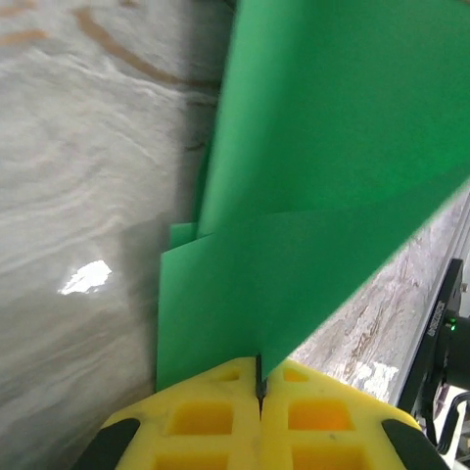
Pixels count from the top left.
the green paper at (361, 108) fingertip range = 2.6in
